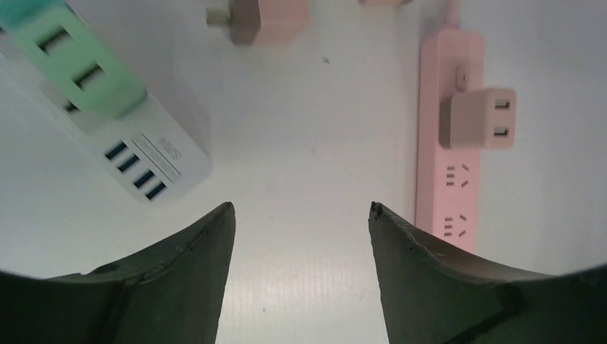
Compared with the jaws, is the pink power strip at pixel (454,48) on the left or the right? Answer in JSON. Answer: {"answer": "right"}
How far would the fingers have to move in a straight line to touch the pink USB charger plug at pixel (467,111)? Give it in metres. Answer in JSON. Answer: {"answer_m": 0.144}
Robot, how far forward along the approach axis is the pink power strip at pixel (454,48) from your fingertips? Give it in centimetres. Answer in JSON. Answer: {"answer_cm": 14.7}
